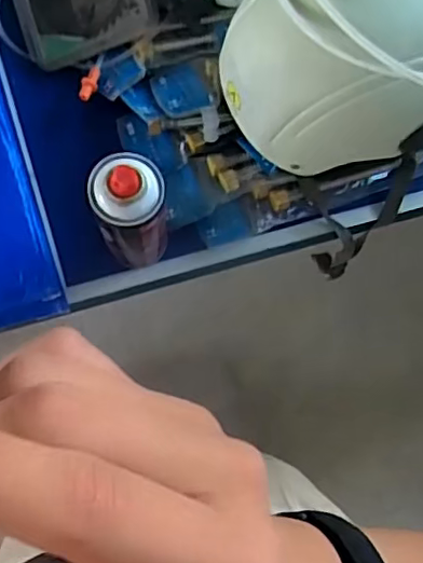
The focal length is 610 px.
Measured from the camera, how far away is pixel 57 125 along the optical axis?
0.701m

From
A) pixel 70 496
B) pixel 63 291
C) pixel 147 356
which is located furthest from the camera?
pixel 147 356

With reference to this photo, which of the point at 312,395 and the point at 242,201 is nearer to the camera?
the point at 242,201

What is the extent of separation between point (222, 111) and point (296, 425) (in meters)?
0.995

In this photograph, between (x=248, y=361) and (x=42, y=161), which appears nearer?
(x=42, y=161)

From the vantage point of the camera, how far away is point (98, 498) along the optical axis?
0.116 metres

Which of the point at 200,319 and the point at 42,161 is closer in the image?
the point at 42,161

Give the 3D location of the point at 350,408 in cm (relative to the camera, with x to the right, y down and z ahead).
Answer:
(34.7, 31.7, 149.8)

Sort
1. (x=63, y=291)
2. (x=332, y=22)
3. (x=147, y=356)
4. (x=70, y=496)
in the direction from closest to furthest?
(x=70, y=496) → (x=332, y=22) → (x=63, y=291) → (x=147, y=356)

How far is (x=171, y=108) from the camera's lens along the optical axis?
2.192ft

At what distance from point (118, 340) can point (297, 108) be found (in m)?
0.916

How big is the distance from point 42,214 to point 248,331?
85.8 cm

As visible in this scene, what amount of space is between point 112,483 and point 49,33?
68.1cm

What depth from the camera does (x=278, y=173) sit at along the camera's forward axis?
0.687m

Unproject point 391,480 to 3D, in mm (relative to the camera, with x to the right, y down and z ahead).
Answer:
(447, 495, 1471)

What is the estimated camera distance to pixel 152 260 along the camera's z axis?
675mm

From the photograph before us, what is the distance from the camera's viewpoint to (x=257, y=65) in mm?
590

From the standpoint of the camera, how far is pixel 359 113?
63.7 centimetres

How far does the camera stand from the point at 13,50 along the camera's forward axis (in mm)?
716

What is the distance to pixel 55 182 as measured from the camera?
2.308 ft

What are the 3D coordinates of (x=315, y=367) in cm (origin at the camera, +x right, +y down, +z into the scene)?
(25.8, 21.2, 149.6)

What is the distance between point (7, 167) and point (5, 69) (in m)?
0.127

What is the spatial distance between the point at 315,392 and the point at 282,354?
0.423 feet
